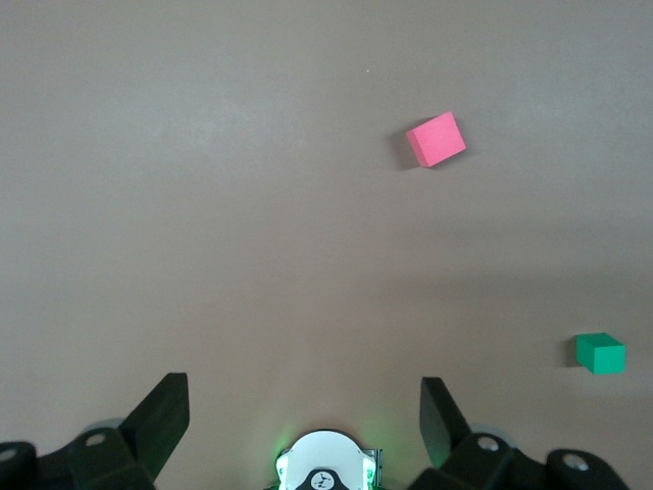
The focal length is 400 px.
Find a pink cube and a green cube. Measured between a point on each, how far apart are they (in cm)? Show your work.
Pink cube: pixel (436, 140), depth ≈ 57.3 cm
Green cube: pixel (599, 352), depth ≈ 64.6 cm
Gap in the image plane ≈ 43.8 cm
Depth gap = 64.6 − 57.3 = 7.3 cm
Straight-line distance = √(gap in the image plane² + depth gap²) = √(43.8² + 7.3²) = 44.4 cm
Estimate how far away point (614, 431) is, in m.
0.728
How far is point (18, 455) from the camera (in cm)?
9.6
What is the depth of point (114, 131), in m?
0.637
